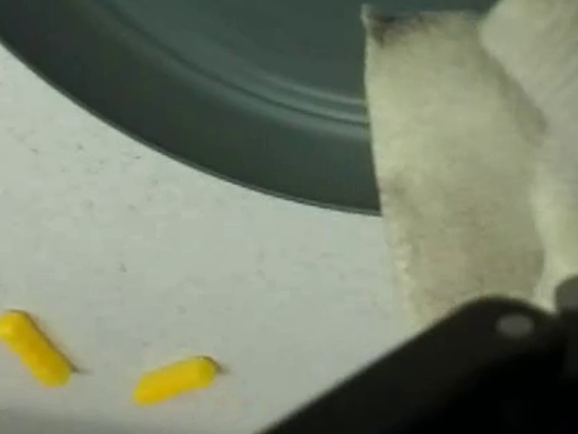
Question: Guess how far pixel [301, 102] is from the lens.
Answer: 342 millimeters

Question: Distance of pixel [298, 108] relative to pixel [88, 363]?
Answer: 271 millimeters

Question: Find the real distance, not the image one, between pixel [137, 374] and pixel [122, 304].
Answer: 64 millimeters

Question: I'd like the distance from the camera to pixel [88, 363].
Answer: 567 millimeters

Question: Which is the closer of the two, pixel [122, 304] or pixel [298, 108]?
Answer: pixel [298, 108]

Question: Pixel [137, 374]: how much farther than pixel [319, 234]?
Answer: 135 millimeters

